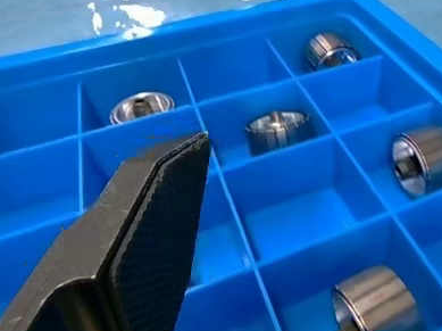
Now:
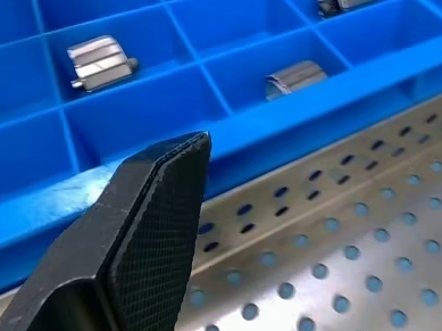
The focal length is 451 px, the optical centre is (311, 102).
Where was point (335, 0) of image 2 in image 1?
[415, 160]
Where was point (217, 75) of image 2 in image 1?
[274, 281]
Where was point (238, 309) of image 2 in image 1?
out of view
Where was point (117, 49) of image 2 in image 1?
hidden
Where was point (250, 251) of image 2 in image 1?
out of view
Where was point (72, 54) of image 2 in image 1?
hidden
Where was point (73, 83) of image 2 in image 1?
hidden
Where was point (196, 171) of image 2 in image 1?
on the gripper
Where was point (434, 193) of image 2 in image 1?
out of view
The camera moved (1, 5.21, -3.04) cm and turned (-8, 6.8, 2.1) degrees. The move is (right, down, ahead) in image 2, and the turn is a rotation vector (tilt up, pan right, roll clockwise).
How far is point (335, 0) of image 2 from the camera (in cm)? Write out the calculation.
Same point in image 1: (415, 160)
Lens distortion: small
With the camera's turn undone = (415, 160) rotated by (8, -6.8, -2.1) degrees = (360, 93)
Shift in y = 93 - 0 = 93 px
Pixels from centre = 93 - 102 = -9 px
Depth = (focal length * move down - pixels from centre * move ahead) / shift = (451 * 5.21 - (-9) * (-3.04)) / 93 = (2349.71 - 27.36) / 93 = 2322.35 / 93 = 25.0 cm
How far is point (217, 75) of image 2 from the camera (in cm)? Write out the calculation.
Same point in image 1: (274, 281)
Lens distortion: small
With the camera's turn undone = (274, 281) rotated by (8, -6.8, -2.1) degrees = (227, 216)
Shift in y = 216 - 75 = 141 px
Pixels from centre = 216 - 102 = 114 px
Depth = (focal length * move down - pixels from centre * move ahead) / shift = (451 * 5.21 - 114 * (-3.04)) / 141 = (2349.71 - (-346.56)) / 141 = 2696.27 / 141 = 19.1 cm
